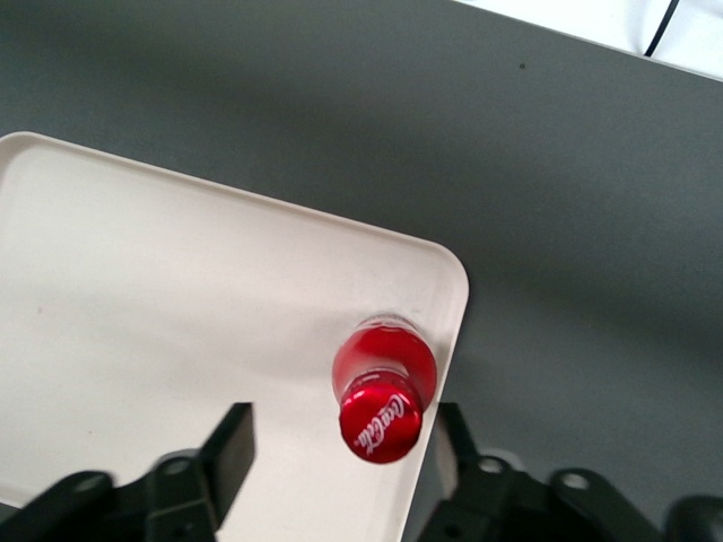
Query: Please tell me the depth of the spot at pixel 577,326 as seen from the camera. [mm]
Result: roughly 323 millimetres
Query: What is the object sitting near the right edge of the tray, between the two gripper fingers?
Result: It is a Coca-Cola bottle with a red cap.
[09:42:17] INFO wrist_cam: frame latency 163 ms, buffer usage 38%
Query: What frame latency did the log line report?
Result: The log line reported a frame latency of 163 ms.
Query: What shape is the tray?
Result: It looks rectangular with rounded corners.
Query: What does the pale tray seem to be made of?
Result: It seems to be made of smooth plastic.
